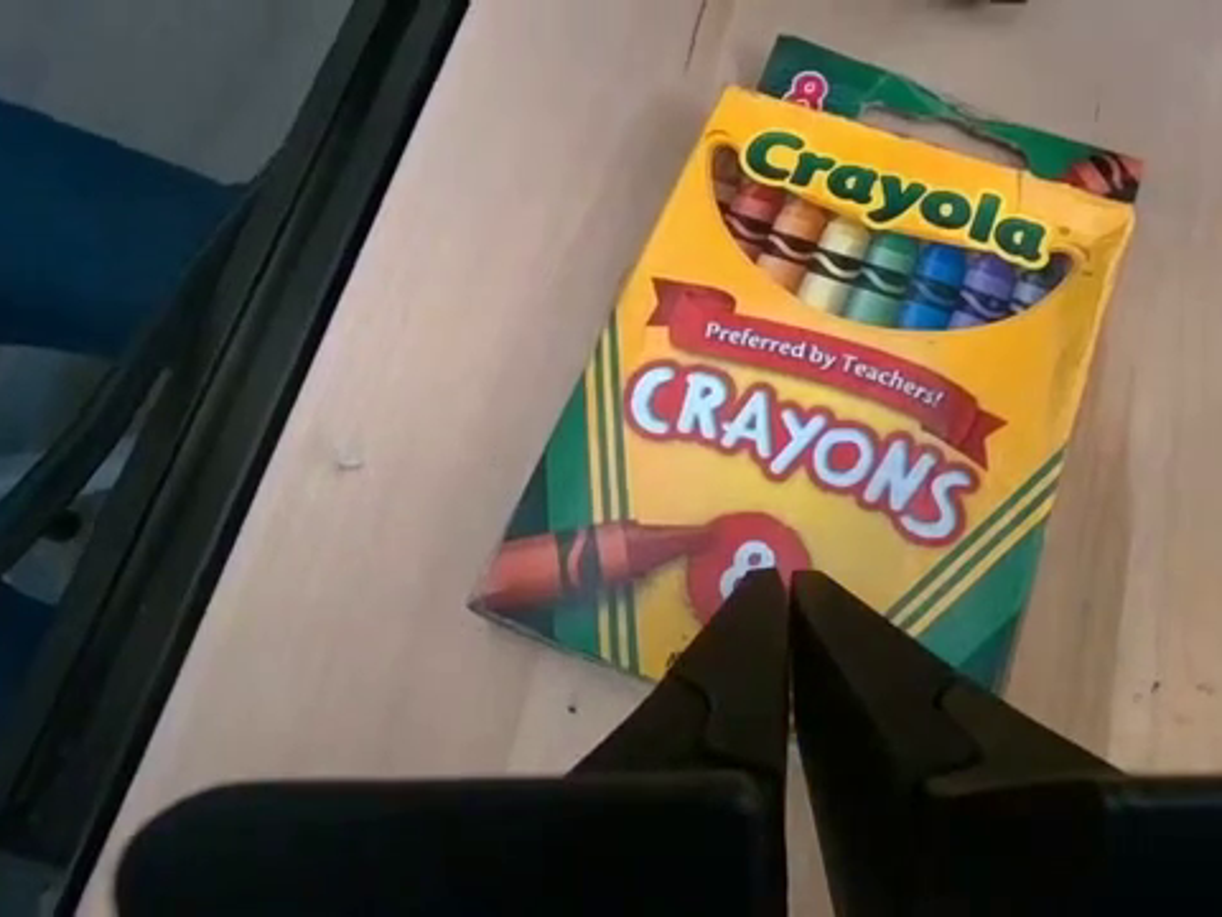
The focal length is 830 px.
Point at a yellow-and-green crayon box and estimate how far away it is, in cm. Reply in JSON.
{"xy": [821, 408], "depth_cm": 11.4}
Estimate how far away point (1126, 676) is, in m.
0.115
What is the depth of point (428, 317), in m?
0.131
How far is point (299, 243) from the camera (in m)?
0.136
